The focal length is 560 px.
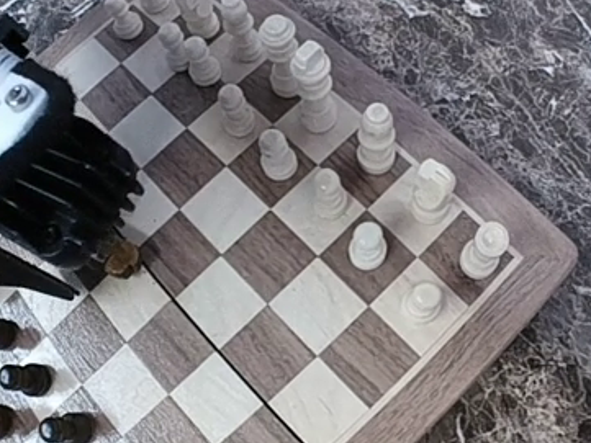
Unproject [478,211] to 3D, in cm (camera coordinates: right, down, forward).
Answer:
(8.1, -0.4, 23.8)

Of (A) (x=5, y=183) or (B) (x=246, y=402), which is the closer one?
(A) (x=5, y=183)

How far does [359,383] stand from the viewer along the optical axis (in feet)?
0.725

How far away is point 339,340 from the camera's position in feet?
0.746

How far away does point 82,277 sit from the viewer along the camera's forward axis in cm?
24.9

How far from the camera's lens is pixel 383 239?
0.713 ft

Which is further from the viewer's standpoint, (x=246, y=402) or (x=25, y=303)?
(x=25, y=303)

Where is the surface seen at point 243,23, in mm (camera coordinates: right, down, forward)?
(-24, -93, 253)

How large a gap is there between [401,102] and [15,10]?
285 mm

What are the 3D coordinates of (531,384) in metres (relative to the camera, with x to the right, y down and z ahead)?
(0.109, 0.074, 0.235)

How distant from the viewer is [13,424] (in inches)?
9.13

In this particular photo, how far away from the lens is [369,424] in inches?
8.46

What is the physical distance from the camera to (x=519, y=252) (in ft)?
0.755

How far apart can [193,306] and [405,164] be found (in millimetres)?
113

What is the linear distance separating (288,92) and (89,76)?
0.375 ft

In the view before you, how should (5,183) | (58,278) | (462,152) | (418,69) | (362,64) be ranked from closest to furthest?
(5,183), (58,278), (462,152), (362,64), (418,69)

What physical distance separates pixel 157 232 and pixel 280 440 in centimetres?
10.8

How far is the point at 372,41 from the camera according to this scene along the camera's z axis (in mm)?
302

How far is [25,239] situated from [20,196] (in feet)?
0.033

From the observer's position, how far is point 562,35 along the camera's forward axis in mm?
290

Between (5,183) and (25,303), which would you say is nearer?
(5,183)

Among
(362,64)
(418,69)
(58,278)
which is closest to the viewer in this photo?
(58,278)

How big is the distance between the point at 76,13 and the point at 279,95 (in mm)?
175
